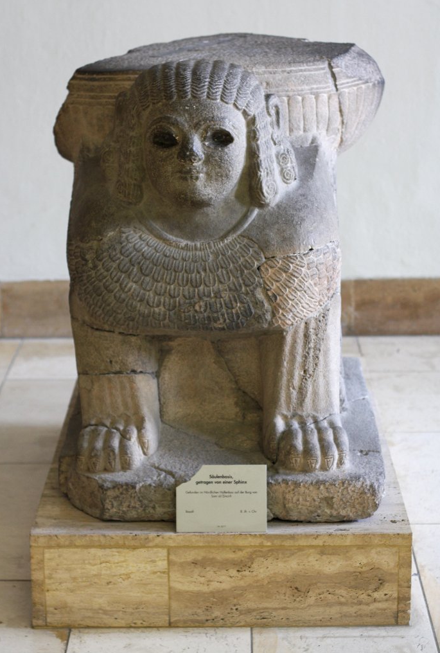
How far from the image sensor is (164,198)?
257cm

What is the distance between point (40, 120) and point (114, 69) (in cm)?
175

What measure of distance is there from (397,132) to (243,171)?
2.00 m

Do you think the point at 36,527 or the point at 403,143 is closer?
the point at 36,527

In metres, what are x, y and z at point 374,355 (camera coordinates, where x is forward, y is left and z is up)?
(4.38, -0.61, -0.11)

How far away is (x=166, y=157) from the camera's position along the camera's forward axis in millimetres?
2510

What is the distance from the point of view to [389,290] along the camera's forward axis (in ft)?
14.9

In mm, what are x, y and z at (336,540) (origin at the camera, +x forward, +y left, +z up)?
(2592, -271, -497)

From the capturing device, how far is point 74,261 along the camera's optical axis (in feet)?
8.62

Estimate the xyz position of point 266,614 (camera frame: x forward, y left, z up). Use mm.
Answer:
(2670, -111, -689)

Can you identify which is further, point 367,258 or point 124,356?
point 367,258

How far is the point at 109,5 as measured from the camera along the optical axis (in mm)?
4250

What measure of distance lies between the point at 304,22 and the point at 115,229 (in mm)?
2006

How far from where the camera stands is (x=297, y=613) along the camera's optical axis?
2.67 meters

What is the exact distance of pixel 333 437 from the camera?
8.80 ft

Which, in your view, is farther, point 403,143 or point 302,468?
point 403,143

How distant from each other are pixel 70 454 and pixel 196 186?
0.76 m

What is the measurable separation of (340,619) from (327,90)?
1271 millimetres

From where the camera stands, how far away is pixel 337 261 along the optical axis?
2643 mm

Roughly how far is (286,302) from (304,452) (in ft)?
1.21

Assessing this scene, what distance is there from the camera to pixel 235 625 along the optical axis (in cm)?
268
